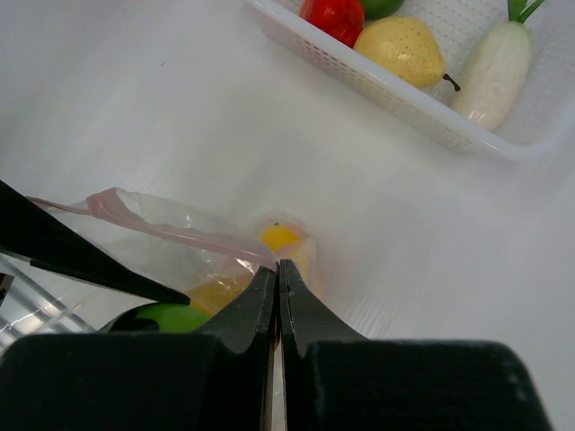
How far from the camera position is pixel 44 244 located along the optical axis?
133 millimetres

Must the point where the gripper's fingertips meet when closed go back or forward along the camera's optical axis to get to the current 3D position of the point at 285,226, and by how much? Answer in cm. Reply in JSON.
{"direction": "forward", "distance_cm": 22.2}

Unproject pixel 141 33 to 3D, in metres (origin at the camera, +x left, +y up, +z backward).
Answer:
(0.171, 0.217, -0.409)

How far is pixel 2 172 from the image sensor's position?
38.3cm

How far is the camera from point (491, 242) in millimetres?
367

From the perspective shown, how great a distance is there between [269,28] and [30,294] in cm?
37.8

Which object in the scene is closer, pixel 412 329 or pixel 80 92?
pixel 412 329

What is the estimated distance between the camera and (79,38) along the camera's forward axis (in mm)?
408

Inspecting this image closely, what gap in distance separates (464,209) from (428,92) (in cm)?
13.3

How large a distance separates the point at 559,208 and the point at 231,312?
0.42m

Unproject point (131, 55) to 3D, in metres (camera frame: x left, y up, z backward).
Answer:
(0.181, 0.190, -0.404)

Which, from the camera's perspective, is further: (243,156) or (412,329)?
(243,156)

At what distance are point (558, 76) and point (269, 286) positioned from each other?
0.36m

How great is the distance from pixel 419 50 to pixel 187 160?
0.835 ft

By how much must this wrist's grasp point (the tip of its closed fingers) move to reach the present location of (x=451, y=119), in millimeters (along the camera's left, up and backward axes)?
(-135, 99, -131)

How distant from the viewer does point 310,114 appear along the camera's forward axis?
1.282ft

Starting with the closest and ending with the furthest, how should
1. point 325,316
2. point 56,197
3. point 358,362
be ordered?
point 358,362 < point 325,316 < point 56,197

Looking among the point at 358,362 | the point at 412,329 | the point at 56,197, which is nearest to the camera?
the point at 358,362

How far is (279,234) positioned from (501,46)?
0.29 m

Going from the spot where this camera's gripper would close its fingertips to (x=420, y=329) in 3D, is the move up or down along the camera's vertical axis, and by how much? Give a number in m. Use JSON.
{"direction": "down", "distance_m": 0.092}

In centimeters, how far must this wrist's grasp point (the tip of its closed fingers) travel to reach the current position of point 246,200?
23.4

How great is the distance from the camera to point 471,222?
370 mm

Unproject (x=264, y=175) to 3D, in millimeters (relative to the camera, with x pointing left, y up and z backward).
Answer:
(25, 46, -380)

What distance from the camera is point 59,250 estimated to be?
138mm

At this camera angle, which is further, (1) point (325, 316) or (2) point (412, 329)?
(2) point (412, 329)

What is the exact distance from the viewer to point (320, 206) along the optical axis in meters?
0.37

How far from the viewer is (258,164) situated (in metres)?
0.38
